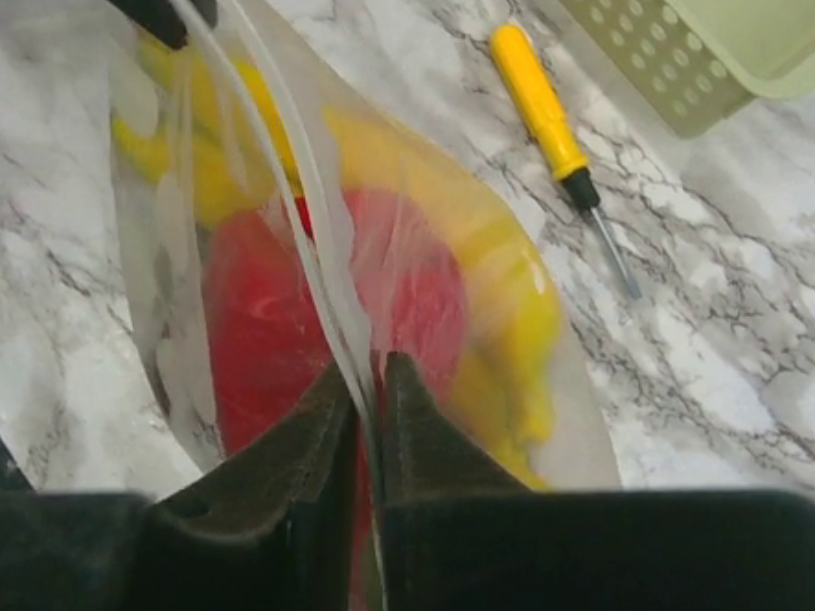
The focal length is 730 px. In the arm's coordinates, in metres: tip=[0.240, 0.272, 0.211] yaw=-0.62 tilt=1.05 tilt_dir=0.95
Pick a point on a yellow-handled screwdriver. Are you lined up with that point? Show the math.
Yellow-handled screwdriver: at (538, 103)
Where the gripper would land if lowered vertically: (390, 387)
Gap right in the picture ~ 0.071 m
Gap up in the picture ~ 0.133 m
Picture right, in the arm's axes = (cos(yaw), sin(yaw)) = (cos(-0.62), sin(-0.62)) = (0.814, -0.581)
Picture up, in the arm's axes = (-sin(yaw), cos(yaw)) = (0.581, 0.814)
Move = gap right * picture right + gap up * picture up = 0.071 * (0.814, -0.581) + 0.133 * (0.581, 0.814) = (0.135, 0.067) m
Goal = tip + move = (0.240, 0.272) + (0.135, 0.067) = (0.375, 0.339) m
Length of the move = sqrt(0.135**2 + 0.067**2) = 0.151 m
Lined up (within 0.02 m)? 0.151 >= 0.02, so no
